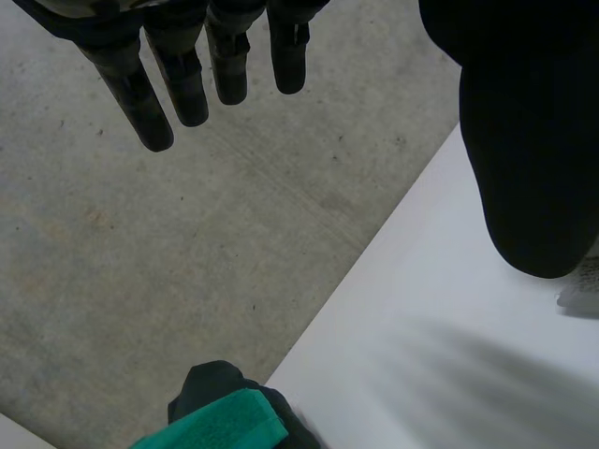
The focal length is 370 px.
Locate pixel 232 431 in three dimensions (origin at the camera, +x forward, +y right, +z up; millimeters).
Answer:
(288, -54, -161)

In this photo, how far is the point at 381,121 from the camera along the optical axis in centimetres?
71.2

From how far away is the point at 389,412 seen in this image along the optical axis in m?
0.33

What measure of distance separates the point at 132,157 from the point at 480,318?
22.53 inches

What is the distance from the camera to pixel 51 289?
1.945 feet

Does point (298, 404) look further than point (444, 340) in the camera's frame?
Yes

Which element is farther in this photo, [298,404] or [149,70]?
[149,70]

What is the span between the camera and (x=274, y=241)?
667 millimetres

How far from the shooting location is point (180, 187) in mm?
636

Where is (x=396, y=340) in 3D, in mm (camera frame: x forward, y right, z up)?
(397, 104, -122)

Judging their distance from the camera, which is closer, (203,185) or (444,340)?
(444,340)

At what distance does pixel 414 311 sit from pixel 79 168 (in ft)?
1.85

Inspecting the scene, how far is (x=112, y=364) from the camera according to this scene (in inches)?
23.99

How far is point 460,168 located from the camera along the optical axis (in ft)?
1.86

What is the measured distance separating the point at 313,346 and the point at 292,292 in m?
0.12

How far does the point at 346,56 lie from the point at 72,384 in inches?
29.69

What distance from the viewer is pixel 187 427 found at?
0.977 feet
